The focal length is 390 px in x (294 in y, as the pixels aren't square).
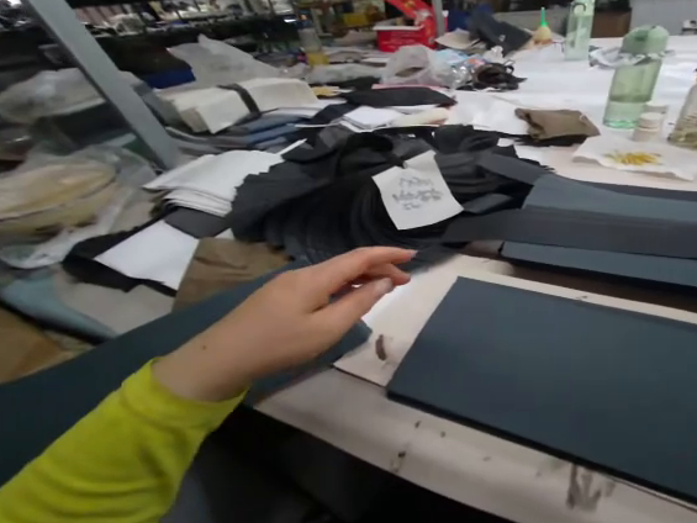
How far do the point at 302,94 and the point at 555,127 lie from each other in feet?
1.65

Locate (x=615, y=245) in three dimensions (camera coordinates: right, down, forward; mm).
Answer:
(246, -18, 313)

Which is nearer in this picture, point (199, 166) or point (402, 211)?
point (402, 211)

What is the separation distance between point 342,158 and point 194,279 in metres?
0.26

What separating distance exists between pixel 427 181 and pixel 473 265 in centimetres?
14.6

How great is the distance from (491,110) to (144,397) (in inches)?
31.46

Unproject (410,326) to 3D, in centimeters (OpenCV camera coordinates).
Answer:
(5.6, 7.4, 34.4)

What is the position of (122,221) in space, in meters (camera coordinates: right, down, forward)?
(-0.295, -0.079, 0.619)

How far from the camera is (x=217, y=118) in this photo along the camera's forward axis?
2.602ft

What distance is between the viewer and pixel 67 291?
0.52 m

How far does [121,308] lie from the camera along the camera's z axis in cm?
47.0

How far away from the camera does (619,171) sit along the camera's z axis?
0.45 m

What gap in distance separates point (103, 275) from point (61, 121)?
0.67 meters

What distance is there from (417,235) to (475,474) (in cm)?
27.4

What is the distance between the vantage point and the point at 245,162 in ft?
2.05

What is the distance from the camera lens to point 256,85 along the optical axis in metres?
0.79

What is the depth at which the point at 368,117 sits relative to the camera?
0.73 meters

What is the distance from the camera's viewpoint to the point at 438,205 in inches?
16.64

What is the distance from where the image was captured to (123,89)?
2.094ft
